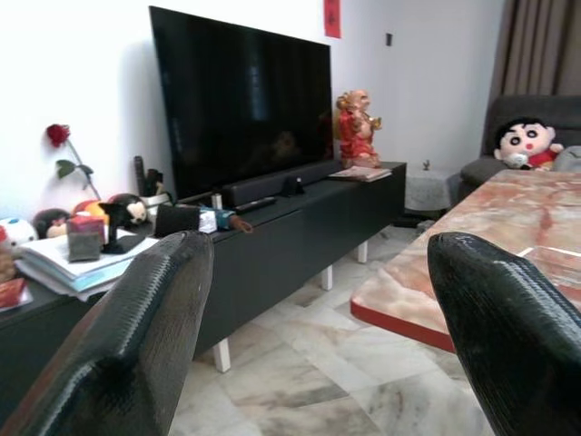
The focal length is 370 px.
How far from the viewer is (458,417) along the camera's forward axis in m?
0.989

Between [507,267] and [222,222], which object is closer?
[507,267]

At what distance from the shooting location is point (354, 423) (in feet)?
3.254

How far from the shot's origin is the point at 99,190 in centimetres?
111.6

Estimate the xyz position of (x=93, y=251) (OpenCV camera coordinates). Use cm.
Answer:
(-42.8, 8.0, 79.3)

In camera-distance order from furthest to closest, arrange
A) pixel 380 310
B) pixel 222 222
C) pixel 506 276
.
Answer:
pixel 222 222, pixel 380 310, pixel 506 276

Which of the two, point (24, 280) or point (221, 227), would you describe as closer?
point (24, 280)

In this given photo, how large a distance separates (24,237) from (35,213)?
0.132 meters

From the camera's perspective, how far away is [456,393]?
106.2 cm

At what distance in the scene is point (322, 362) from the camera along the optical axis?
4.008 feet

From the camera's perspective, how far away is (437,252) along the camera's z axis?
3.77 inches

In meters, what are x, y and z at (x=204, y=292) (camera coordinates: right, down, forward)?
(-0.023, 0.020, 0.095)

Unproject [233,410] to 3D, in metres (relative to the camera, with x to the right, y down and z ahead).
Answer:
(-0.169, 0.569, 1.060)

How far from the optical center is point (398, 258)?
17.79 inches

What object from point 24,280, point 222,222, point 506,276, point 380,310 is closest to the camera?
point 506,276

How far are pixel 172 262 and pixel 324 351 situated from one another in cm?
129.2

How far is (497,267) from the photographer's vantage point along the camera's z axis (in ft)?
0.235

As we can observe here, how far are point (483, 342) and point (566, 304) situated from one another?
1.7 cm

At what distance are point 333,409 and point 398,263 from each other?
30.85 inches

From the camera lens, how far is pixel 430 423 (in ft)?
3.208

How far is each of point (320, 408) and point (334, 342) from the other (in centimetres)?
29.0
